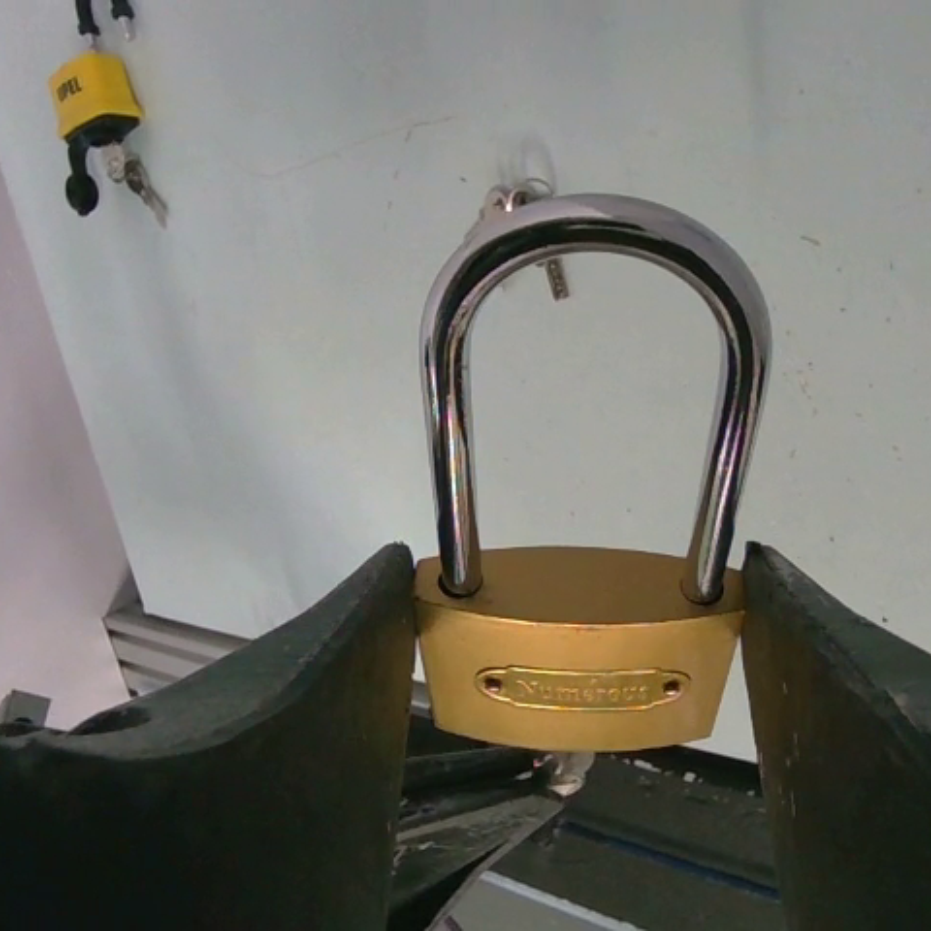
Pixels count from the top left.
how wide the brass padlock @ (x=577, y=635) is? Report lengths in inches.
1.9
